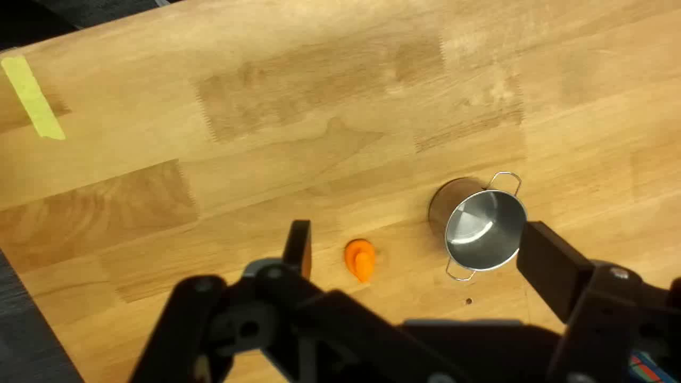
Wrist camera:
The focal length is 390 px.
How far into the scene is the surface at x=497, y=132, counting from the camera?
Answer:
The camera is 46.6 cm from the surface at x=497, y=132.
How far apart are the surface at x=318, y=234 and the surface at x=29, y=225 in real space, point to point?
Answer:
33.3 cm
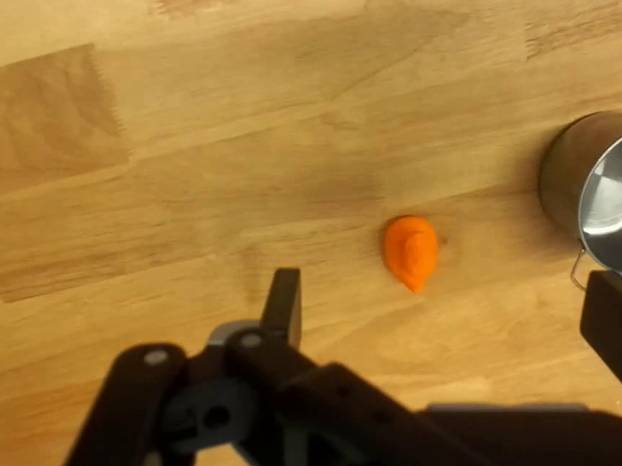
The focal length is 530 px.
How far into the scene is the surface at x=244, y=92, counting from the camera?
Answer:
The camera is 34.8 cm from the surface at x=244, y=92.
How far apart are the surface at x=12, y=383 and the surface at x=113, y=459 in real space, point to point?
Answer:
40.5 cm
